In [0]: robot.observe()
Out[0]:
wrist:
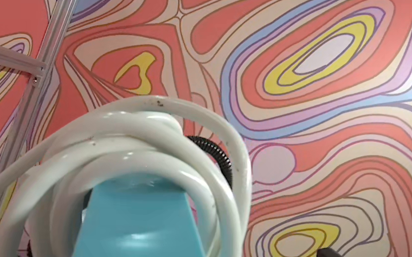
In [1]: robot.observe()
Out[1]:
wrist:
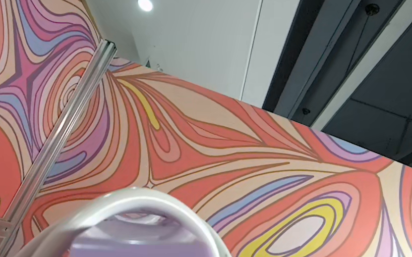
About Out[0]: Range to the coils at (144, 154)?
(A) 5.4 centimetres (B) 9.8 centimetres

(B)

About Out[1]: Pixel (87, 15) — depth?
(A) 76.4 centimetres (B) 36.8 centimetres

(A)

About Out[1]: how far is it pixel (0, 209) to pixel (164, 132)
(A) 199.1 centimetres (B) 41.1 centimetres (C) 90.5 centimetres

(B)

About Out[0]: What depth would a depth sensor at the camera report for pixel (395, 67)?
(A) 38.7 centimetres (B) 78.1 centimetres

(B)

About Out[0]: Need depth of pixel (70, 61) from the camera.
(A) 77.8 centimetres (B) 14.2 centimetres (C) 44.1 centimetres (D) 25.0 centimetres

(A)

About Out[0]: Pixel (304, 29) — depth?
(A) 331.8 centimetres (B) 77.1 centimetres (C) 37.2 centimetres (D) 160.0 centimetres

(B)

